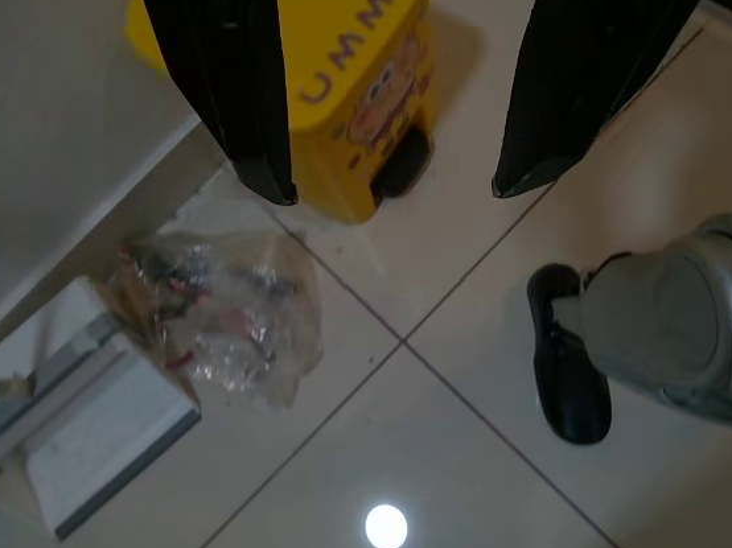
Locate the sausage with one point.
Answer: I don't see any sausage in this image.
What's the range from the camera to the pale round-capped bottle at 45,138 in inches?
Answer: I can't spot any pale round-capped bottle.
Where in the image do you see a yellow bin, and how far from the camera (in inches)?
Answer: 353,89, 17.0in
